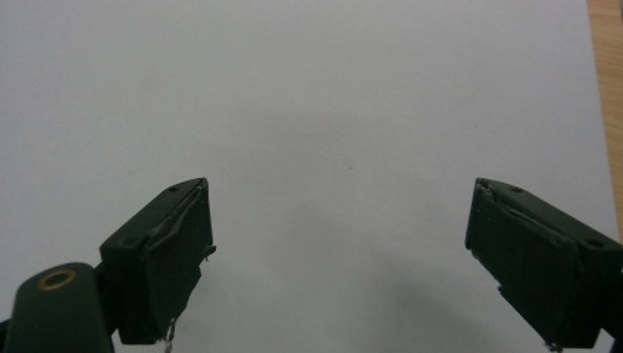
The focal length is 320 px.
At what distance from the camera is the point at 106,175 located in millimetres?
149

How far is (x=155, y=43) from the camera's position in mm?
197

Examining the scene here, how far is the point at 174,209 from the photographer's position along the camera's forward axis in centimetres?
7.6

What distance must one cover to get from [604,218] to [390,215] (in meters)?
0.096

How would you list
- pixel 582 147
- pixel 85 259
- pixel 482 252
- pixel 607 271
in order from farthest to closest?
pixel 582 147, pixel 85 259, pixel 482 252, pixel 607 271

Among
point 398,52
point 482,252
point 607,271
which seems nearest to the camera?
point 607,271

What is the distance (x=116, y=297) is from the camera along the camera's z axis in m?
0.064

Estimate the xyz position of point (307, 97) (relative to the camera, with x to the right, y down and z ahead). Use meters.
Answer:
(-0.002, -0.043, 0.174)

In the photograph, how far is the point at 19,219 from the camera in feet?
0.448

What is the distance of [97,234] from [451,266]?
0.486 feet

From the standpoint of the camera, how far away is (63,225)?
136 millimetres

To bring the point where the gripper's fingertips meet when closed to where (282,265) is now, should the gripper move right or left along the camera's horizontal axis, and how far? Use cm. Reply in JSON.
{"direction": "left", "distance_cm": 2.0}

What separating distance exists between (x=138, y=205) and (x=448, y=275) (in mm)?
135

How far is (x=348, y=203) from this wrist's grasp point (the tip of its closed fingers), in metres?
0.032

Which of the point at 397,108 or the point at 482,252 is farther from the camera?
the point at 397,108

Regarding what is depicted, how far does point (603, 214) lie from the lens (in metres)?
0.142

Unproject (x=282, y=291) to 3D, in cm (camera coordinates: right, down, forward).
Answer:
(-1.1, 4.5, 12.4)

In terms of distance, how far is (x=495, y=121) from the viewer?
0.167 meters

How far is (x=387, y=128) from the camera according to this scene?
0.164 m

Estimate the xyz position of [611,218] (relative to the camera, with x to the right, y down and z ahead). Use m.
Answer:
(0.134, 0.019, 0.141)

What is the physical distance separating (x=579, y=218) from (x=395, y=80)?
0.110m

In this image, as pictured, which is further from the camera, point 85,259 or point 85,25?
point 85,25

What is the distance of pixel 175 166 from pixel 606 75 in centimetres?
27.7

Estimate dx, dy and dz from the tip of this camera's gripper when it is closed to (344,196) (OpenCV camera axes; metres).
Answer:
(0.006, 0.003, 0.032)

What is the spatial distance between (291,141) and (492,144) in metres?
0.101

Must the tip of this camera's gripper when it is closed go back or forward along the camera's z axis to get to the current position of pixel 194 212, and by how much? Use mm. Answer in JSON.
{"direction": "back", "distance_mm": 30}

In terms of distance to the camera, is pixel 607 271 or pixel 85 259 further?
pixel 85 259
